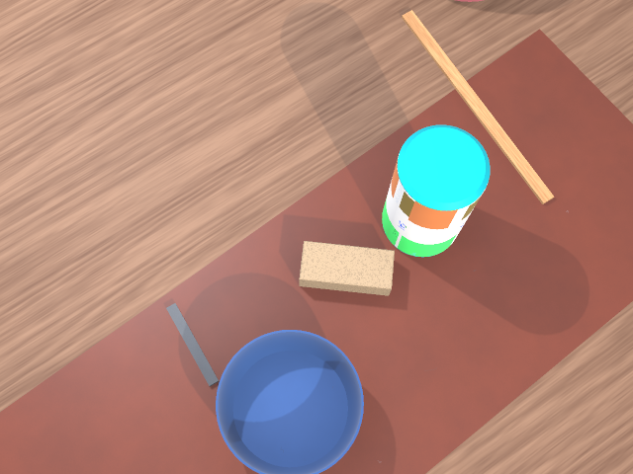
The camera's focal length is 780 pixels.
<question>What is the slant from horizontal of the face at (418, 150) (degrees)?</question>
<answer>0°</answer>
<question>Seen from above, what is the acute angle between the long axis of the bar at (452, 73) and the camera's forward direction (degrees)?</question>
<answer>35°</answer>
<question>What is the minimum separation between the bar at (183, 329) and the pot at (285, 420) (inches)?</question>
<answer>0.6 inches</answer>
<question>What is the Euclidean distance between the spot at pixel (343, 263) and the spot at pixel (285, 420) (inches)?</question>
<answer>5.2 inches</answer>
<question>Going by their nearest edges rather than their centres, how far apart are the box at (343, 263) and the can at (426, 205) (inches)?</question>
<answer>0.3 inches</answer>
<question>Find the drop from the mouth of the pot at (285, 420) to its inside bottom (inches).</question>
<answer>1.4 inches</answer>
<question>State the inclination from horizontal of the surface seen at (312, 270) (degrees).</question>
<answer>0°</answer>
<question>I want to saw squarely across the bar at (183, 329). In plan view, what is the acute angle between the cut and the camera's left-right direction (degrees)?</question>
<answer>34°</answer>
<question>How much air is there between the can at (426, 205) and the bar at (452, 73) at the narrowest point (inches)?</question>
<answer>2.6 inches</answer>
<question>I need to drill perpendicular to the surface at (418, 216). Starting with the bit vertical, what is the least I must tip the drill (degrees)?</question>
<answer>90°</answer>
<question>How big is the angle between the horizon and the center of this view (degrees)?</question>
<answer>72°</answer>
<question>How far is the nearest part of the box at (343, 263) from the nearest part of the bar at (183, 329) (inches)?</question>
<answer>3.7 inches</answer>
